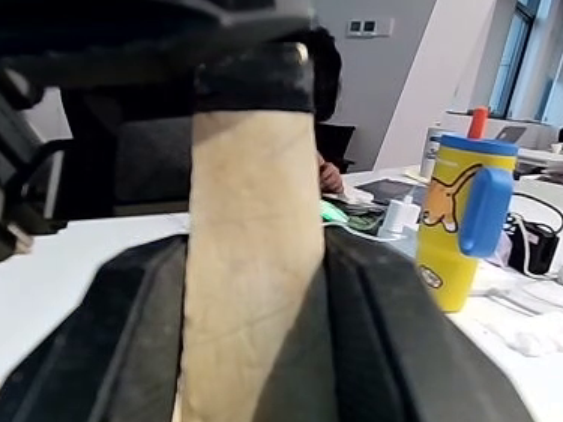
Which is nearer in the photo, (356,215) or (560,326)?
(560,326)

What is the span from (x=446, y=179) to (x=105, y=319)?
52.5 centimetres

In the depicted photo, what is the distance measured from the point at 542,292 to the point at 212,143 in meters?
0.73

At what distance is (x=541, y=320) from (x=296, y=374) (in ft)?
1.93

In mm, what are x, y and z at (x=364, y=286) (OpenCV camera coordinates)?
(13, 12, 71)

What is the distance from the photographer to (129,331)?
61 millimetres

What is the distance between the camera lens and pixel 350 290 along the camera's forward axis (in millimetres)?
73

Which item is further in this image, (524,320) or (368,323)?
(524,320)

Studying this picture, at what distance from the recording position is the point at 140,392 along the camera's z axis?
60 millimetres

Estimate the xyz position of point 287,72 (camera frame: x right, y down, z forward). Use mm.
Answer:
(1, -28, 95)

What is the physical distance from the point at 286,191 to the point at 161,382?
4.0 cm

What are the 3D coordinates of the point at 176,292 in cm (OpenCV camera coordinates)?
(-1.9, 1.5, 7.9)

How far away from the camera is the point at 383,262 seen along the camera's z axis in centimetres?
7.7

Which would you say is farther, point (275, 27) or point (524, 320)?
point (524, 320)

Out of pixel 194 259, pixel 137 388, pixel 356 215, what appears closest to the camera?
pixel 137 388

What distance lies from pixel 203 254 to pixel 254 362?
2.2cm

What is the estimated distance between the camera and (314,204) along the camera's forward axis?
3.46 inches

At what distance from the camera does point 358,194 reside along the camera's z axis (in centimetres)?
112.4

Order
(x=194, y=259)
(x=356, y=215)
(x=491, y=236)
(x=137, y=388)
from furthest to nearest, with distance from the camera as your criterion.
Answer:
(x=356, y=215) → (x=491, y=236) → (x=194, y=259) → (x=137, y=388)

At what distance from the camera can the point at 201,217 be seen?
0.09m

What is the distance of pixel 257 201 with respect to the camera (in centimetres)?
8.6

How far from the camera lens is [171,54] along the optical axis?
8.5 cm

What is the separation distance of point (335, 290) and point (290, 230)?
0.045 feet
